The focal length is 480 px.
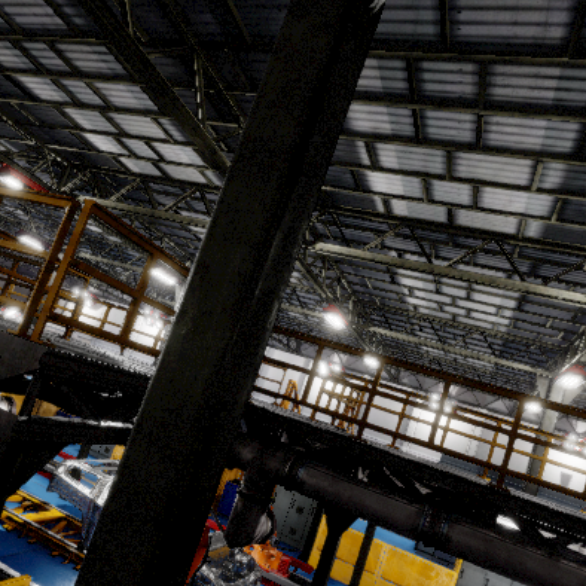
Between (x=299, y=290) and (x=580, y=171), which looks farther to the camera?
(x=299, y=290)

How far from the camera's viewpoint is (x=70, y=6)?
820 cm

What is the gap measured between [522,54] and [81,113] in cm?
962

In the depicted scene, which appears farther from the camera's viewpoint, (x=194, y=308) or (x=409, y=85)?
(x=409, y=85)

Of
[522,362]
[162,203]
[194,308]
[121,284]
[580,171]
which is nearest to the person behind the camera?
[194,308]

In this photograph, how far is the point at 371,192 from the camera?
10.4 m

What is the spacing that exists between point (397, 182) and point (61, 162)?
10.5 m

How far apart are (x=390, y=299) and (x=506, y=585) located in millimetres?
9721

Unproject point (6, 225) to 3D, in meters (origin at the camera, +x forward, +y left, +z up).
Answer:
(29.60, 17.04, 3.83)

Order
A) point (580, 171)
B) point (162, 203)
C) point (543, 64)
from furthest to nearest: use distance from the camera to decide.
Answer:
point (162, 203) → point (580, 171) → point (543, 64)

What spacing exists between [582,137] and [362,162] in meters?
3.77

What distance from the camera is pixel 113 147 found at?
42.6ft

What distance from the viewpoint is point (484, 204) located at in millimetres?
9338

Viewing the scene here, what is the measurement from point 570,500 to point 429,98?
740 inches

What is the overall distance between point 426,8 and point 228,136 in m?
4.08

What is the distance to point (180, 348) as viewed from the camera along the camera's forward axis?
8.56 ft

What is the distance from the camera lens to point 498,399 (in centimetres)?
2957

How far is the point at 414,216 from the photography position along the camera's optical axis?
1078cm

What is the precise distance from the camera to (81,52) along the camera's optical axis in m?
9.33

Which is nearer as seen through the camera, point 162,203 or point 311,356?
point 162,203

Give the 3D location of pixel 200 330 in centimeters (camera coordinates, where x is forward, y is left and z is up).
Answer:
(261, 50, -22)

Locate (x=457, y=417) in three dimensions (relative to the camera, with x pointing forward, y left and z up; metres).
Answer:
(6.45, -2.31, -1.76)

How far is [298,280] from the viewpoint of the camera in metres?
19.1
